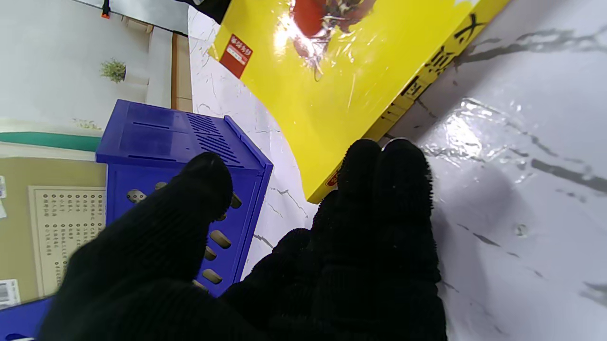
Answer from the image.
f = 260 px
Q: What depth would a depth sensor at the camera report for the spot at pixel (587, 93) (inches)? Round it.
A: 3 inches.
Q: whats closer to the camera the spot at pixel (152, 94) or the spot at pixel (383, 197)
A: The spot at pixel (383, 197).
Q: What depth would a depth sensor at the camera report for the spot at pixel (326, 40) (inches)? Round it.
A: 5 inches.
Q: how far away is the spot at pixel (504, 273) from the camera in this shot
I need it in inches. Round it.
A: 3 inches.
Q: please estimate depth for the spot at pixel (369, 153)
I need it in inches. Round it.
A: 4 inches.
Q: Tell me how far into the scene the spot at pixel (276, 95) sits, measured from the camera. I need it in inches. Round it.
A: 6 inches.
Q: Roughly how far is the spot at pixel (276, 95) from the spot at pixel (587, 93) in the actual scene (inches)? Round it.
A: 5 inches.
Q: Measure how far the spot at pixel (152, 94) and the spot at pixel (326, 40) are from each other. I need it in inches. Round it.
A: 35 inches.
